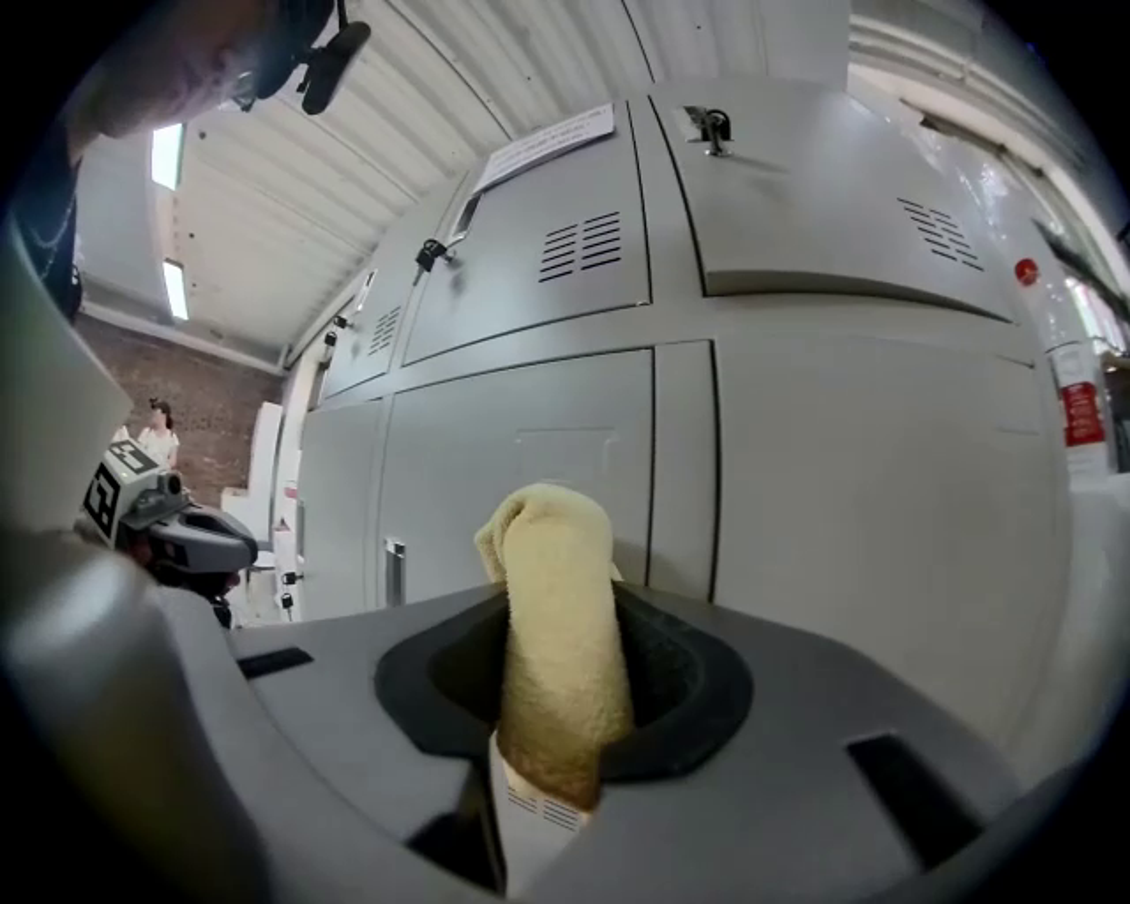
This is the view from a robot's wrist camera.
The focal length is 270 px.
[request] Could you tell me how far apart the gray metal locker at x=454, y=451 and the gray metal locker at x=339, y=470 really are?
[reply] 24.8cm
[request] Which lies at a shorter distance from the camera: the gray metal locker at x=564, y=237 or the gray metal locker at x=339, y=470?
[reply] the gray metal locker at x=564, y=237
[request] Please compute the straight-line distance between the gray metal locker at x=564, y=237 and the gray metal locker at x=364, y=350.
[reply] 33.8cm
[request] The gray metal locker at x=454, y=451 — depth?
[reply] 19.7cm
